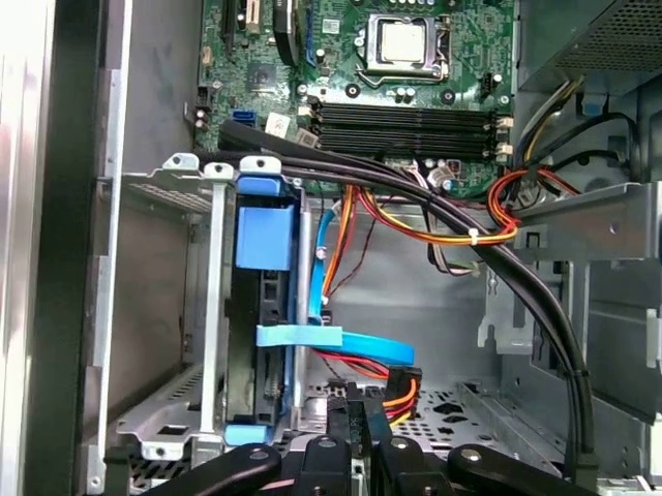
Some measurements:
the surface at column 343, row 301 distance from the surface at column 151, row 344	14.6 cm
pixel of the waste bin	not visible
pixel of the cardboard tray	not in view
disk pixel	column 265, row 309
